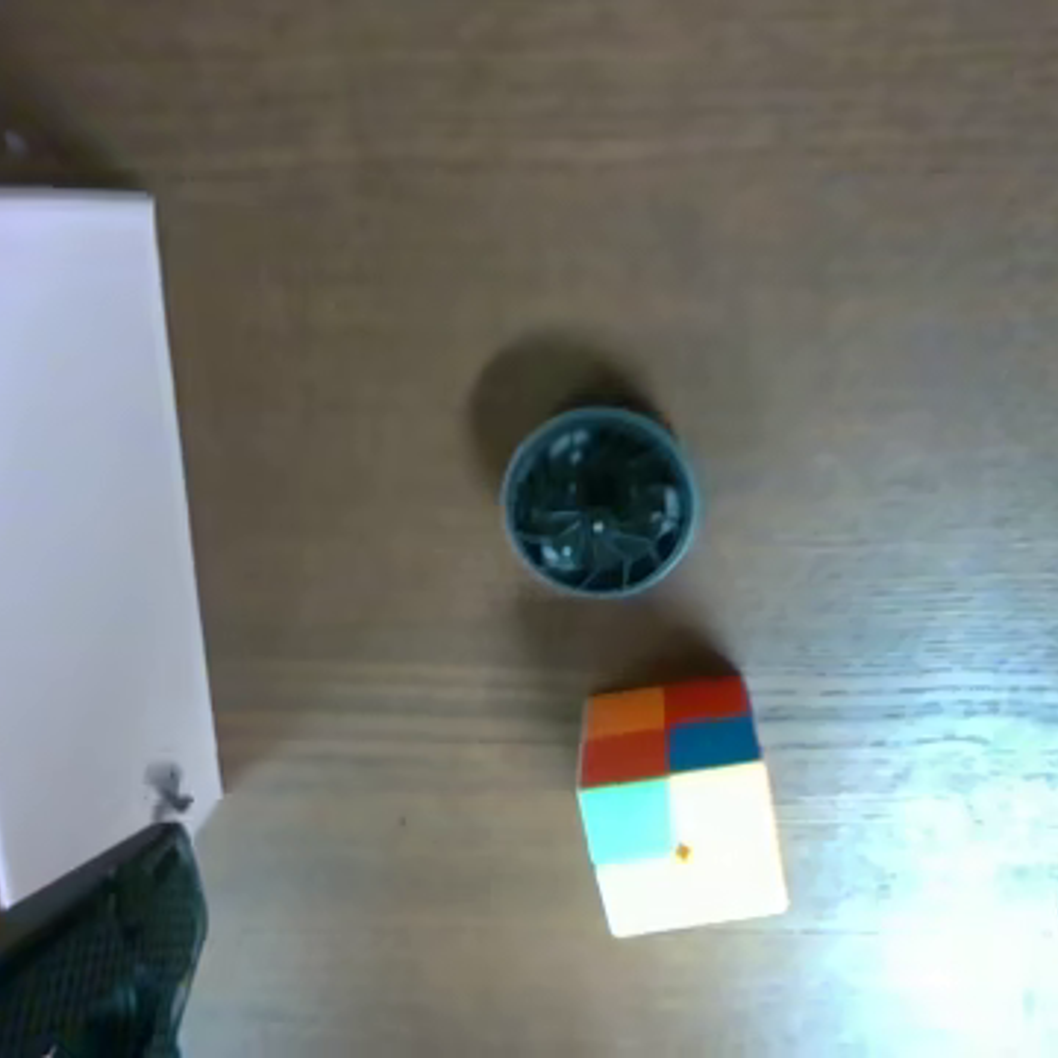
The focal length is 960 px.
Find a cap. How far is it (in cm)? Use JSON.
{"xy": [601, 506], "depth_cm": 25.2}
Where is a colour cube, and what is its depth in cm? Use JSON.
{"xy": [680, 800], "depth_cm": 25.3}
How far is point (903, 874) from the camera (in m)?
0.317
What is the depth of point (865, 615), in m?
0.288
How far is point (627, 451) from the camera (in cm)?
24.9
